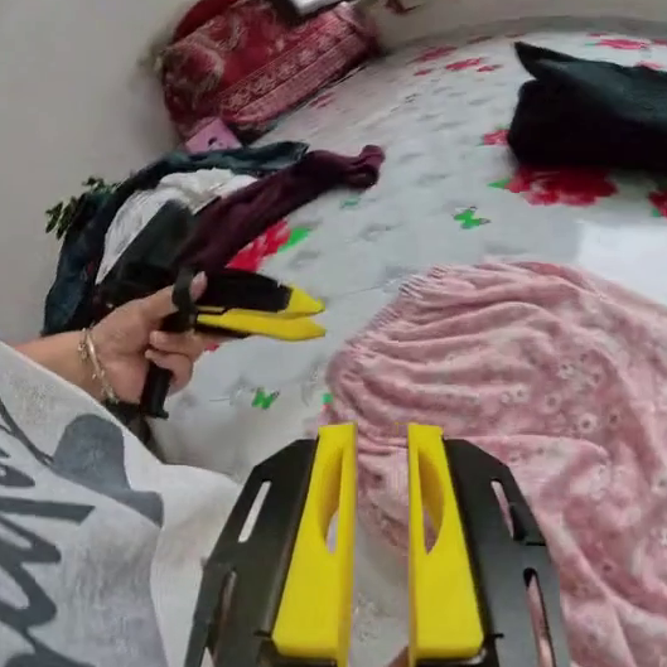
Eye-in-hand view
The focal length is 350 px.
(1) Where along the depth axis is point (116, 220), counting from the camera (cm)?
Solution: approximately 90.0 centimetres
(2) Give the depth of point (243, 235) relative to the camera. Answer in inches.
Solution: approximately 30.6 inches
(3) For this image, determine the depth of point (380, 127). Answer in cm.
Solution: approximately 91.4 centimetres
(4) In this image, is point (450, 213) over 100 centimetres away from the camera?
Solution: no
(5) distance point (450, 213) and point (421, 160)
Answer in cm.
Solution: approximately 23.1 centimetres
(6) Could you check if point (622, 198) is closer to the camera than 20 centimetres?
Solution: no
